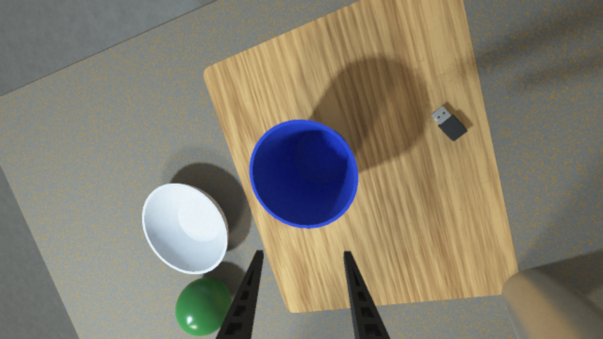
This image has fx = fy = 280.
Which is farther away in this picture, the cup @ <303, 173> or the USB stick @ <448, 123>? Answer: cup
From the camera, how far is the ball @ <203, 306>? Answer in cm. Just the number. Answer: 32.7
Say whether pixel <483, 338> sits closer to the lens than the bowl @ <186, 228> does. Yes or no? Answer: yes
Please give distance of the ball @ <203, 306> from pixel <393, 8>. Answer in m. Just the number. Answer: 0.366
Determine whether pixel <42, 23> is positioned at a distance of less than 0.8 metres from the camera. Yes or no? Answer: no
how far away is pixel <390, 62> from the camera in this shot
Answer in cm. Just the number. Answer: 26.5
